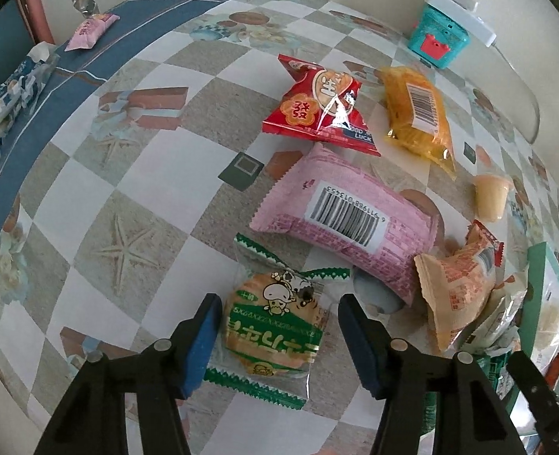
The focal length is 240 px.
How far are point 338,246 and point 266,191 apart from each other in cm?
5.8

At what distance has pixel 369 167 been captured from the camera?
163 millimetres

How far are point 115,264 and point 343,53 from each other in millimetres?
288

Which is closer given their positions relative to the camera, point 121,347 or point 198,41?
point 121,347

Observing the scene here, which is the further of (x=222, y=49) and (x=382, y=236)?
(x=222, y=49)

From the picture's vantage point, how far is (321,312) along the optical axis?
4.20 inches

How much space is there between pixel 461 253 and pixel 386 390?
4.39 inches

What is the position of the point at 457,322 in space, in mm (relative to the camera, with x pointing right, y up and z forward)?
(98, -51, 98)

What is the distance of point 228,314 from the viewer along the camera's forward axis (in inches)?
4.07

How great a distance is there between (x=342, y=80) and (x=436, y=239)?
5.23 inches

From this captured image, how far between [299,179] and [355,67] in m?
0.18

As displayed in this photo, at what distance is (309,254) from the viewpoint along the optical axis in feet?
0.46

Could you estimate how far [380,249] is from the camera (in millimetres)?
110

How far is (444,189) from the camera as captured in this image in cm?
17.1

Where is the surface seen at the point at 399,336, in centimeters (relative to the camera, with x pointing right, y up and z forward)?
(7.8, -7.0, 13.1)

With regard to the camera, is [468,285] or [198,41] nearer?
[468,285]

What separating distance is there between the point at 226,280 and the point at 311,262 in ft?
0.16

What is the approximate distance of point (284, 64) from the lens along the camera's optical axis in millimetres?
148

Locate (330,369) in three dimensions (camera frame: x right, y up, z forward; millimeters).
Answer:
(29, -81, 120)

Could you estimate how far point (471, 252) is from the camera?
0.389ft

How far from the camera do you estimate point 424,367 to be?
59 millimetres
